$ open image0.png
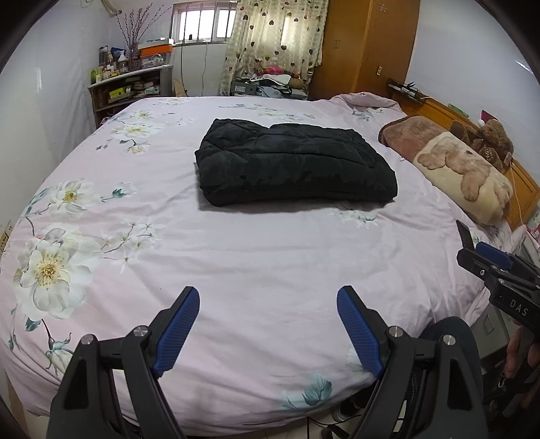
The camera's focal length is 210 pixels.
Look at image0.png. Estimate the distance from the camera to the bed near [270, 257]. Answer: 0.327 m
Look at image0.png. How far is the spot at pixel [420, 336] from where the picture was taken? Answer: 0.266 m
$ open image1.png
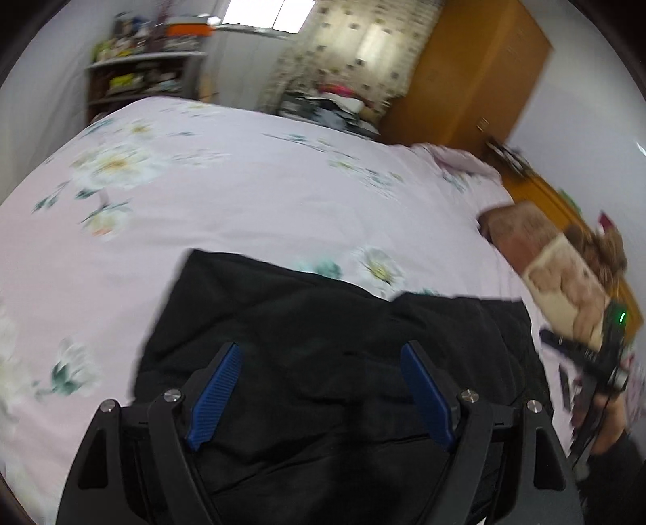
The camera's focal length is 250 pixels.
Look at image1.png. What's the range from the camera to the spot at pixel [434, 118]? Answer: 1.208 m
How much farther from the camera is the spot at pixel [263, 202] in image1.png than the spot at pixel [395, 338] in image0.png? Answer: 0.345 m
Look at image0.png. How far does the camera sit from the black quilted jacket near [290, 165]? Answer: 0.381 m
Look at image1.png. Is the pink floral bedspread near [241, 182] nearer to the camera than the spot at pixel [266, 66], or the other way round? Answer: The pink floral bedspread near [241, 182]
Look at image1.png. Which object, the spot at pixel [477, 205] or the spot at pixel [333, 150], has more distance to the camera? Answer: The spot at pixel [477, 205]
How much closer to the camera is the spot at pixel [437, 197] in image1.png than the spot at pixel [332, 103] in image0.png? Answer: 0.455 m
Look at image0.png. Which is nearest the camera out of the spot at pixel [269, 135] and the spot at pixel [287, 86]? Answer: The spot at pixel [269, 135]
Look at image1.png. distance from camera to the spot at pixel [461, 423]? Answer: 0.061 m
